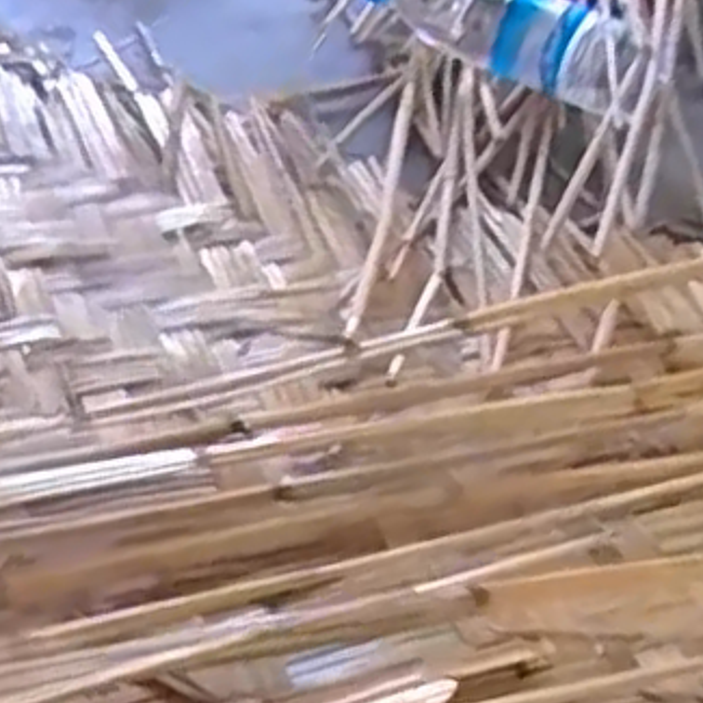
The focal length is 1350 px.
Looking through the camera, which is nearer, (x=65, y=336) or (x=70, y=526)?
(x=70, y=526)

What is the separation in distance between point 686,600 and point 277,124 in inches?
16.92

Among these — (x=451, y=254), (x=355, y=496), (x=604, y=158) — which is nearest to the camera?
(x=355, y=496)

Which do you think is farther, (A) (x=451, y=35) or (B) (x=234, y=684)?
(A) (x=451, y=35)

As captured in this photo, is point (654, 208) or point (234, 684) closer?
point (234, 684)

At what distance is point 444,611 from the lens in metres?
0.585

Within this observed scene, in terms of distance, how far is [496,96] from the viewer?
952mm

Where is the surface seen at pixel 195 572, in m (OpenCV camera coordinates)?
(-0.070, 0.100, 0.605)

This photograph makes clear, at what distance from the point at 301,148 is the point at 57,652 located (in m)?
0.421

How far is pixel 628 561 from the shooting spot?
2.028 ft

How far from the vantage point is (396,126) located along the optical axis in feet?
2.990

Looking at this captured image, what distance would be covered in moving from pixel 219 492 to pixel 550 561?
0.155 m

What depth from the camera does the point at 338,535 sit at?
24.53 inches

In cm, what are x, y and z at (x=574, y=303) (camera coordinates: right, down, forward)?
(12.2, -2.6, 74.5)

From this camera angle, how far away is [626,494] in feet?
2.108

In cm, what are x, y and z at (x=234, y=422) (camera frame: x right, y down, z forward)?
(-5.7, 3.5, 65.2)

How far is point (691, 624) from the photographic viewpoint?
61.4cm

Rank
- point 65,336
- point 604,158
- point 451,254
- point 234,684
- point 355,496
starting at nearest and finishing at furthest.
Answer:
point 234,684, point 355,496, point 65,336, point 451,254, point 604,158

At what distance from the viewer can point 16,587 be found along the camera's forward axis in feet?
1.935

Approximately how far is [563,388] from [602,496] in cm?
7.7

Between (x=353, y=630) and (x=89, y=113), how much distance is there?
1.477 ft

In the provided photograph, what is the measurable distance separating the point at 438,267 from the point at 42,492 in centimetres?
28.0

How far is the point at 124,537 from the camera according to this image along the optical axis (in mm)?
610
